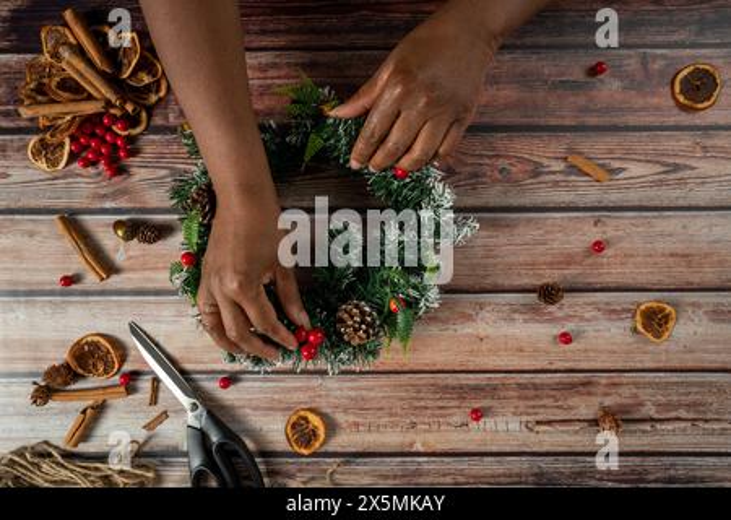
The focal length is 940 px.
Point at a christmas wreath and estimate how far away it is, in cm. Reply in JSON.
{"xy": [333, 290], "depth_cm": 91.2}
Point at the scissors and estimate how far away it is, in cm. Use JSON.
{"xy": [202, 428], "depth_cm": 95.9}
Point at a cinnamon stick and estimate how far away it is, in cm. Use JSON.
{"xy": [62, 108], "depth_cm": 93.3}
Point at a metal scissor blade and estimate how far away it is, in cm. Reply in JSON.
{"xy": [164, 368], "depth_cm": 96.0}
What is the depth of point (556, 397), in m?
0.982
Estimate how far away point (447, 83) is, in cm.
83.7
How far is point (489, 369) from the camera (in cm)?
98.0
